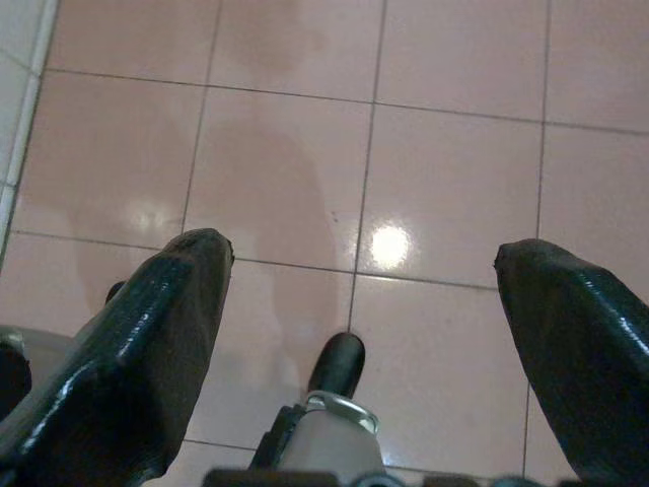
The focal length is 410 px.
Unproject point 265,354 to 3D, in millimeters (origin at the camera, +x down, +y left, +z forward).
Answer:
(181, 92, 646)

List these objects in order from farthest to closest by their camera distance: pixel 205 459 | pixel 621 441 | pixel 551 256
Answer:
1. pixel 205 459
2. pixel 551 256
3. pixel 621 441

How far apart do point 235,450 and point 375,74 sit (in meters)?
0.650

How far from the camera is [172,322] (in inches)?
2.61

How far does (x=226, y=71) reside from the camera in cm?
71.2

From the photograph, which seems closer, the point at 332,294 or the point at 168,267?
the point at 168,267

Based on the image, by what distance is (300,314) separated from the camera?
2.157 ft

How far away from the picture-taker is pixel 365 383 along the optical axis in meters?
0.628

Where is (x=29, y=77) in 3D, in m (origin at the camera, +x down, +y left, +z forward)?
(-0.279, 0.509, 0.715)

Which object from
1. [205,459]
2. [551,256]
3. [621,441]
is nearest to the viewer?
[621,441]

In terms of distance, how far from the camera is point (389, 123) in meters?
0.698

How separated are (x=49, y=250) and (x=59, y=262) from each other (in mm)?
27

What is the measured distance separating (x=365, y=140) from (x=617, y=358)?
65.7 centimetres

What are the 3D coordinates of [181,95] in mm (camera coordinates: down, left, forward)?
(-245, 244, 705)

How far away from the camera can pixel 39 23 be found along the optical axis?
2.371ft

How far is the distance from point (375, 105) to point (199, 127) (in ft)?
0.989

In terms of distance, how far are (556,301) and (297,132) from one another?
2.150 ft

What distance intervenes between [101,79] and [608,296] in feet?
2.692

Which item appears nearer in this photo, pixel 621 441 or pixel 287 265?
pixel 621 441

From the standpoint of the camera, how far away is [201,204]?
2.209 feet

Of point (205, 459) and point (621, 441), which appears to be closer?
point (621, 441)

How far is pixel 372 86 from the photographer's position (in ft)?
2.325

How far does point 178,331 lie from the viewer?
2.70 inches
